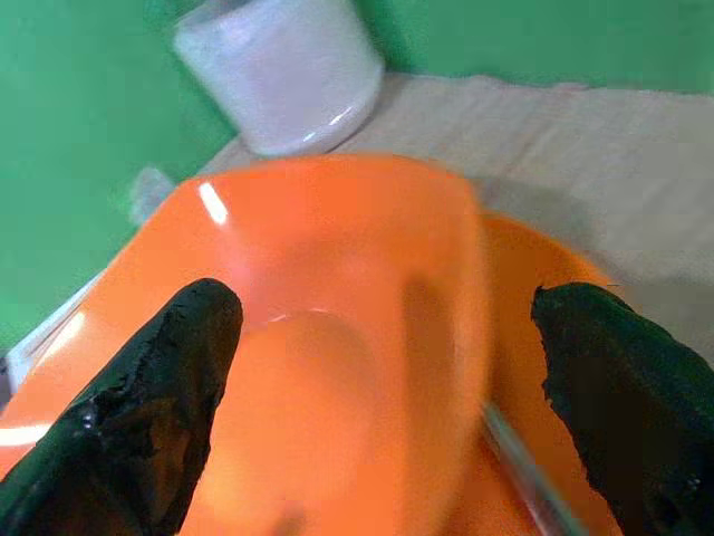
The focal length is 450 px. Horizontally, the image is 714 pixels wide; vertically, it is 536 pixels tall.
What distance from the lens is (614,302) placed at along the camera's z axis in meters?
0.08

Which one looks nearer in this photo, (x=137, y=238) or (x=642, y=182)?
(x=642, y=182)

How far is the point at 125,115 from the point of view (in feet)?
1.04

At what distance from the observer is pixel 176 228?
0.21 meters

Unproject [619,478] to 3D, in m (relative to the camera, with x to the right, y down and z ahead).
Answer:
(0.041, 0.034, 0.070)

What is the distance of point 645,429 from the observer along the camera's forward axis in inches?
2.57

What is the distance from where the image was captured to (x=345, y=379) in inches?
6.55

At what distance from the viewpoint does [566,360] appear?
8.6 centimetres

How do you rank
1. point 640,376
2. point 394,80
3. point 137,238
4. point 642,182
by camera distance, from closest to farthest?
point 640,376
point 642,182
point 137,238
point 394,80

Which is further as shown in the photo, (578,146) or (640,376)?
(578,146)

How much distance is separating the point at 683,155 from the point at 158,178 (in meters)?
0.33

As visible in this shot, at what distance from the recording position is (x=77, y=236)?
1.108ft

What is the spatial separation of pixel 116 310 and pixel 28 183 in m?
0.17

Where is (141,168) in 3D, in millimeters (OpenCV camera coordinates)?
(-161, -70, 336)

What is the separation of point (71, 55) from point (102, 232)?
4.86 inches

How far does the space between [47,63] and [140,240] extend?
0.17m

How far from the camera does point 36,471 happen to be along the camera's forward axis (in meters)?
0.05

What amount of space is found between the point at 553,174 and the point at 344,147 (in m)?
0.14

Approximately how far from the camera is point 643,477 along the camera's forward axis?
6.5 centimetres

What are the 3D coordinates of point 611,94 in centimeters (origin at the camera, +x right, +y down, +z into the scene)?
(11.2, -7.4, 19.7)

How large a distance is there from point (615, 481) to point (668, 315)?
3.37 inches

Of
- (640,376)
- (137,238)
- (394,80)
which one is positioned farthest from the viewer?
(394,80)

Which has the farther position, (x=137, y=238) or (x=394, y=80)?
(x=394, y=80)
